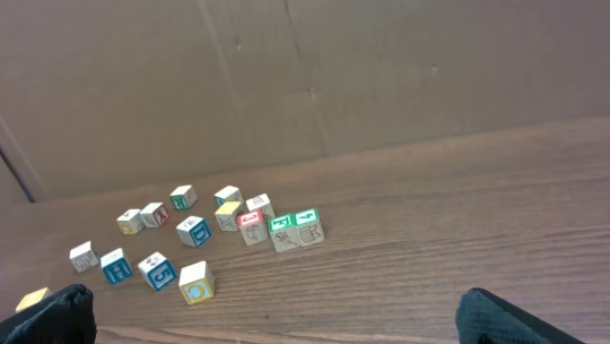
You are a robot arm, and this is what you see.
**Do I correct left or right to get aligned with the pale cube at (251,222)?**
Going by the photo, left.

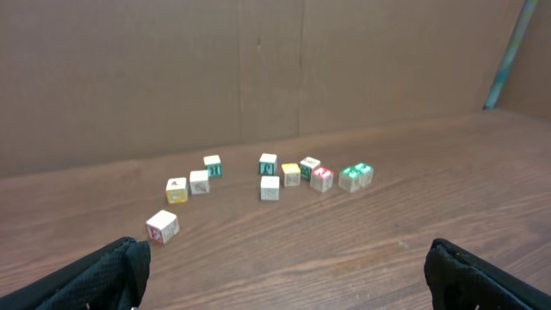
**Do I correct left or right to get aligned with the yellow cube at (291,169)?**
Going by the photo, right.

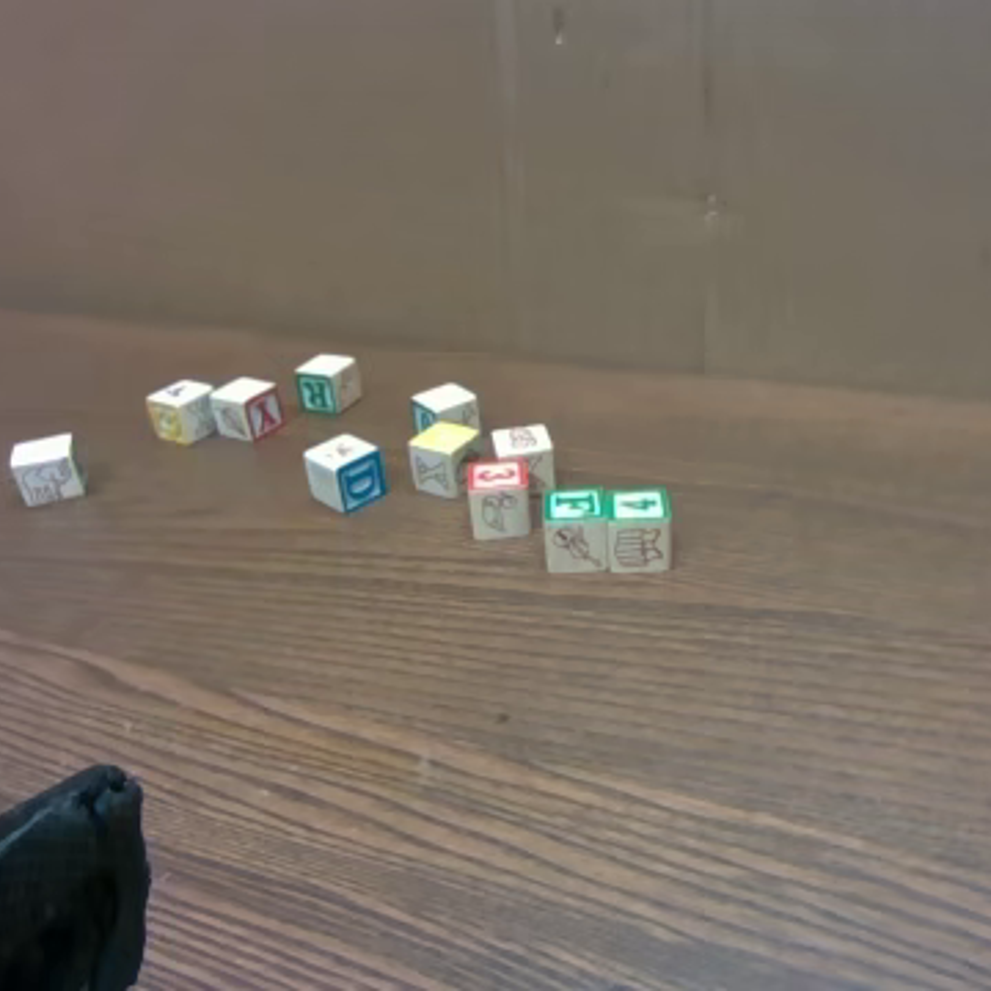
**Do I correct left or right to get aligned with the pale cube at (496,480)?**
Going by the photo, left.

